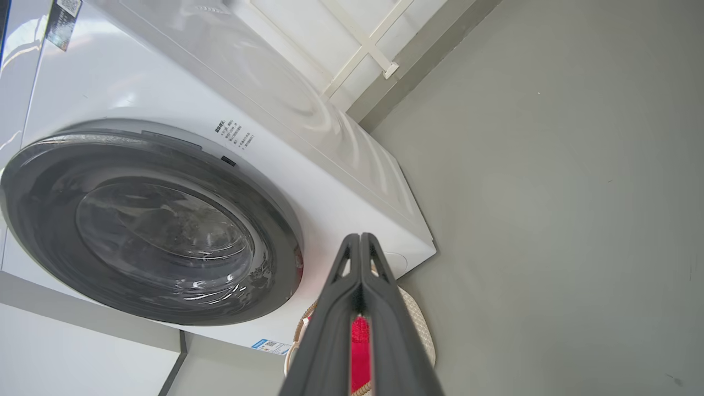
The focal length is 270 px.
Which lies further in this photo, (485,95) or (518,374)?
(485,95)

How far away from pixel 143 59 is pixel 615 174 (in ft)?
2.288

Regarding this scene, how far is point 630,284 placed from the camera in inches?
13.62

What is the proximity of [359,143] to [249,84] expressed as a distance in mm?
329

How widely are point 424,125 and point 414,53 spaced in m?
0.414

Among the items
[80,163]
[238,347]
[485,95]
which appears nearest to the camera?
[80,163]

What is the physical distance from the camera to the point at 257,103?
41.2 centimetres

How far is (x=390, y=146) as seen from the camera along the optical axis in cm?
103.1

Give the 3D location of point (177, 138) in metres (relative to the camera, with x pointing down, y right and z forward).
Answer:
(-0.110, -0.233, 0.359)

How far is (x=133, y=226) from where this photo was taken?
1.704 ft

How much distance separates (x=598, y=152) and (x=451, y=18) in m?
0.848

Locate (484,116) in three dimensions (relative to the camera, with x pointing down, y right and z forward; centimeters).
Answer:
(-28.0, 36.1, 72.3)

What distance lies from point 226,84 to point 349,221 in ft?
0.948

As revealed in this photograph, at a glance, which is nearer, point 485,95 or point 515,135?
point 515,135

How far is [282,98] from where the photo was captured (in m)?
0.502

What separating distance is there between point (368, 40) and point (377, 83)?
0.183 m

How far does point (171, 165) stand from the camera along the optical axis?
347 millimetres

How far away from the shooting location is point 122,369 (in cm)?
149.9

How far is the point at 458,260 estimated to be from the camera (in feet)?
1.878

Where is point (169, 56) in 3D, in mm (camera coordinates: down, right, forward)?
(-200, -221, 321)

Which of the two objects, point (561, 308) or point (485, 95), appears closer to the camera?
point (561, 308)

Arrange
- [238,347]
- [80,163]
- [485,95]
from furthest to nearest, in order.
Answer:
[238,347] → [485,95] → [80,163]

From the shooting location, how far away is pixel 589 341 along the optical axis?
0.352 metres
